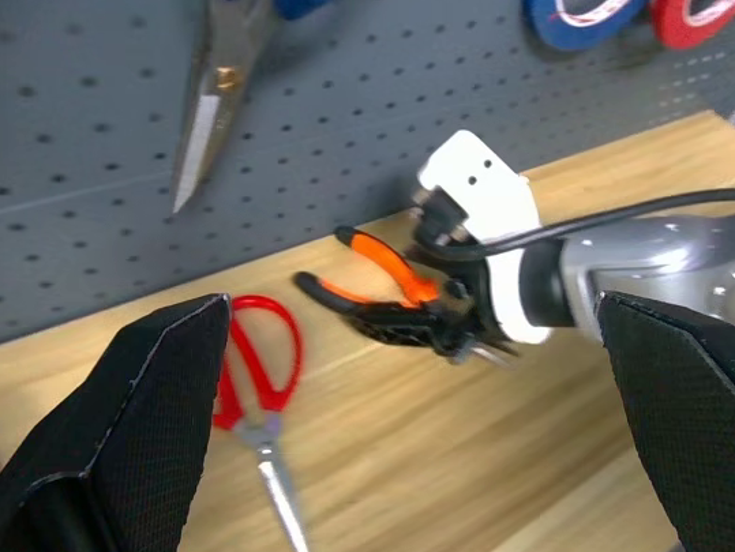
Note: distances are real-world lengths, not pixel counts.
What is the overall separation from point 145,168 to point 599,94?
39.2cm

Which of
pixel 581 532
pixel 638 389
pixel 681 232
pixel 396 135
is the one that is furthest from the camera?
pixel 396 135

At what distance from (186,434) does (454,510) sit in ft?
0.869

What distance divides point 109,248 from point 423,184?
0.633 feet

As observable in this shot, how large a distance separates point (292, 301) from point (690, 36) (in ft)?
1.179

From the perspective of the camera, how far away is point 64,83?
0.755ft

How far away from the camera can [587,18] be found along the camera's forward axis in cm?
36.2

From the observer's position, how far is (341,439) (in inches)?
12.57

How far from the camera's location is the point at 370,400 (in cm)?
33.6

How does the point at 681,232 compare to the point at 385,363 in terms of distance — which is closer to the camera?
the point at 681,232

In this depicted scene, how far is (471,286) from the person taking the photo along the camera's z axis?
0.991 ft

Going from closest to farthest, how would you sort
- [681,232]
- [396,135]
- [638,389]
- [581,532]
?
[638,389]
[681,232]
[581,532]
[396,135]

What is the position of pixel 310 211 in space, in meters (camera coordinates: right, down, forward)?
(-0.043, -0.048, 0.395)

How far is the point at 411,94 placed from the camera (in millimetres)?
353

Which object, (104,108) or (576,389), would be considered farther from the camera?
(576,389)

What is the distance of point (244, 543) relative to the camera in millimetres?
279

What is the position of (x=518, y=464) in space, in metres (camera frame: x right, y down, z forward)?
(0.092, 0.115, 0.329)

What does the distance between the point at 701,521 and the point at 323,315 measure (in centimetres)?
29.8

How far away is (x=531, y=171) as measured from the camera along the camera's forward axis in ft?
1.639

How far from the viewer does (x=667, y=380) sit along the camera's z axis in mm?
81

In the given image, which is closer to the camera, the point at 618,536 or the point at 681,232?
the point at 681,232

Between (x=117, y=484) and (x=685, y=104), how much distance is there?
0.683 metres

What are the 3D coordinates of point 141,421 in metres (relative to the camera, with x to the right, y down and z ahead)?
(-0.029, 0.018, 0.067)
